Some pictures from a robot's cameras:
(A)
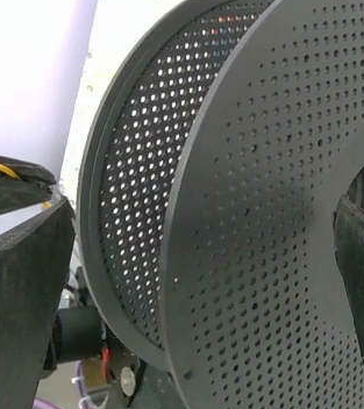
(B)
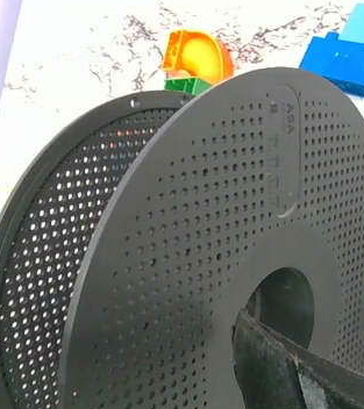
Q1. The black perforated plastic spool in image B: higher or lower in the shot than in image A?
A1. lower

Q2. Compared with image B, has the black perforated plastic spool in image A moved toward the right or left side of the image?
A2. right

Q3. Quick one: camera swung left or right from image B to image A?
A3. left

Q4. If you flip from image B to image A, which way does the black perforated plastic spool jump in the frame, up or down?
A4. up

